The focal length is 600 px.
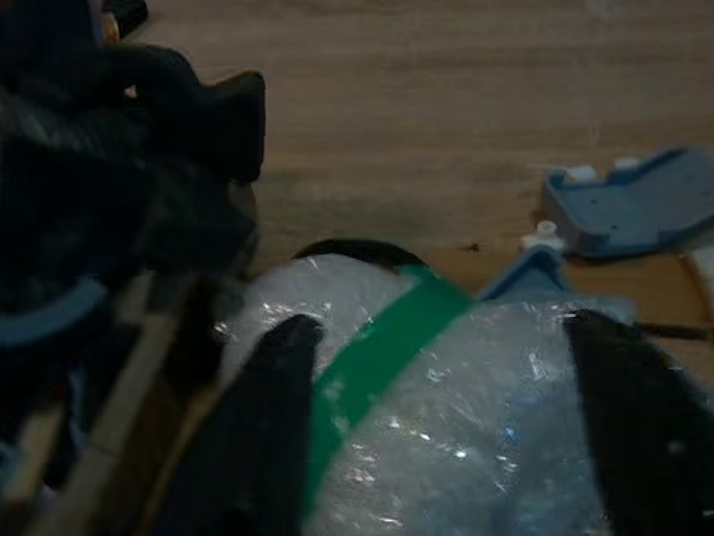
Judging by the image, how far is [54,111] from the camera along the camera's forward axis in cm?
17.6

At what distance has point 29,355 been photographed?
0.18 metres

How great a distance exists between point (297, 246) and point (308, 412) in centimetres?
18.8

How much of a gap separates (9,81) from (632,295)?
228 millimetres

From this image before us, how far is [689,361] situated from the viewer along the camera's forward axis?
8.40 inches

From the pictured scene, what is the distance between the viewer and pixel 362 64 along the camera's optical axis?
0.40m

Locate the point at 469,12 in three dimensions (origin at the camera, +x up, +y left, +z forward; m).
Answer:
(0.193, -0.085, 0.442)

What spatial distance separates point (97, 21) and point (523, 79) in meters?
0.25

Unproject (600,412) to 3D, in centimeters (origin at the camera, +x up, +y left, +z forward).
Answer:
(-2.2, -3.8, 9.1)

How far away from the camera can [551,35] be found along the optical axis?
40.2cm

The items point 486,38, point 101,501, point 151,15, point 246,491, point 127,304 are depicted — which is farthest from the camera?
point 151,15

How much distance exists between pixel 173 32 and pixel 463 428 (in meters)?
0.44

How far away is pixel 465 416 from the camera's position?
0.14 m

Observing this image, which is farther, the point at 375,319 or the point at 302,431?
the point at 375,319

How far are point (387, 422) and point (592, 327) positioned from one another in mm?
56

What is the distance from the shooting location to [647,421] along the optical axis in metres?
0.08

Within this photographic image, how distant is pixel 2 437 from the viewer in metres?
0.18

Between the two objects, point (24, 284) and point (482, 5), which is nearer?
point (24, 284)

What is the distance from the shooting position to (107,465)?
0.537ft

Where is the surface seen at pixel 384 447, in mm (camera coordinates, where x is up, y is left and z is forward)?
(-41, -7, 136)

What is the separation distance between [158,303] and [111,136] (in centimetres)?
5.4

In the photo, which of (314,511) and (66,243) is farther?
(66,243)

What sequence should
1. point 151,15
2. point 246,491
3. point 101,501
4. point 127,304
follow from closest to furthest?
point 246,491 < point 101,501 < point 127,304 < point 151,15
